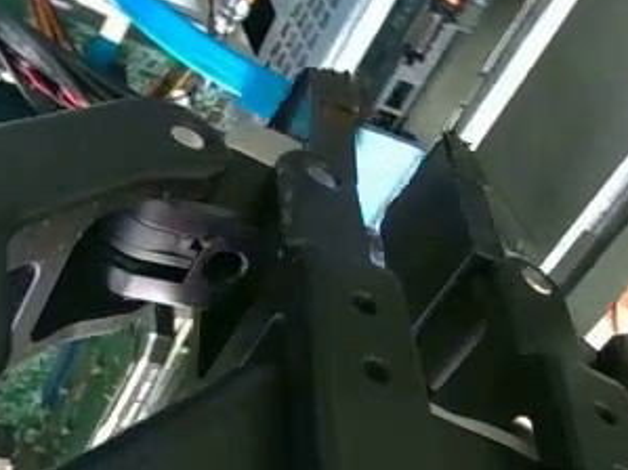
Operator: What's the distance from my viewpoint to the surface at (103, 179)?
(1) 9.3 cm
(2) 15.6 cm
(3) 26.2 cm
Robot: 1
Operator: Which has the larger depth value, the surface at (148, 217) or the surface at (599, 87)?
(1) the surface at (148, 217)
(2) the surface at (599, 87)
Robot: 2
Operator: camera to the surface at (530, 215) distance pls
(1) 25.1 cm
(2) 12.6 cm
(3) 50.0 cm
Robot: 1
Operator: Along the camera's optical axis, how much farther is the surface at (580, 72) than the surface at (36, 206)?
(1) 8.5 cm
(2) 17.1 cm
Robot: 2
